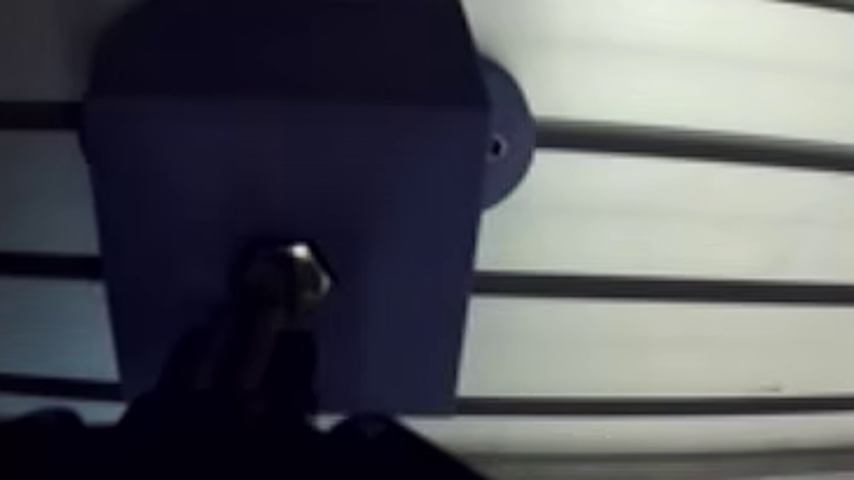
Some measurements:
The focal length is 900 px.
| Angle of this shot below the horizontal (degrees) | 57 |
